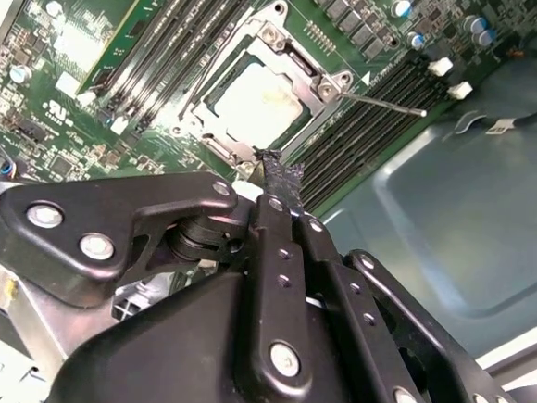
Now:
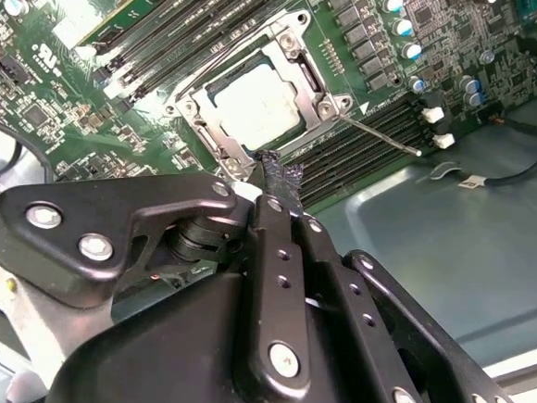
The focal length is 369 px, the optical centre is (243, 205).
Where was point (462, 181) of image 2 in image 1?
[489, 128]
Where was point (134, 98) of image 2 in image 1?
[140, 128]
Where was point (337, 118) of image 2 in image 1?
[340, 96]
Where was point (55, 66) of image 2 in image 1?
[66, 117]
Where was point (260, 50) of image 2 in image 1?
[246, 51]
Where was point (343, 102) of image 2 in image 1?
[343, 79]
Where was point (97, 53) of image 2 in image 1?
[97, 96]
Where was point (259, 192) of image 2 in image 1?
[260, 191]
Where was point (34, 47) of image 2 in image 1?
[45, 105]
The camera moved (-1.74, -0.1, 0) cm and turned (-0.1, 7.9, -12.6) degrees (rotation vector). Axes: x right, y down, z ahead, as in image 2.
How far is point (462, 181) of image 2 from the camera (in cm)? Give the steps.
In image 1: (489, 128)
Lens distortion: small
With the camera's turn undone = (489, 128) rotated by (0.1, -7.9, 12.6) degrees = (431, 179)
Shift in x = 431 - 462 = -31 px
Pixels from centre = 431 - 243 = 188 px
Depth = (focal length · move right - pixels from centre · move ahead) / shift = (369 · (-1.74) - 188 · 0) / (-31) = (-642.06 - 0) / (-31) = -642.06 / (-31) = 20.7 cm
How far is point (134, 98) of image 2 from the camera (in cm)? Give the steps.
In image 1: (140, 128)
Lens distortion: small
With the camera's turn undone = (140, 128) rotated by (0.1, -7.9, 12.6) degrees = (104, 96)
Shift in x = 104 - 134 = -30 px
Pixels from centre = 104 - 243 = -139 px
Depth = (focal length · move right - pixels from centre · move ahead) / shift = (369 · (-1.74) - (-139) · 0) / (-30) = (-642.06 - 0) / (-30) = -642.06 / (-30) = 21.4 cm
